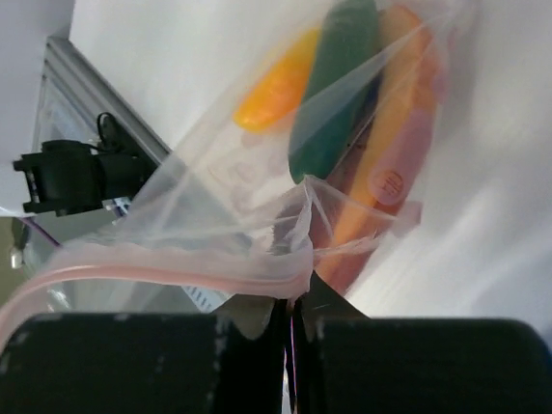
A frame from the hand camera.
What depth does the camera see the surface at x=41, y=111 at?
Roughly 700mm
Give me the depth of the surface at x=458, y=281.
Roughly 308mm
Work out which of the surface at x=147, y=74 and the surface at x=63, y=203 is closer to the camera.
The surface at x=63, y=203
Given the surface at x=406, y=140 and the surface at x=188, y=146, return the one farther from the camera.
The surface at x=188, y=146
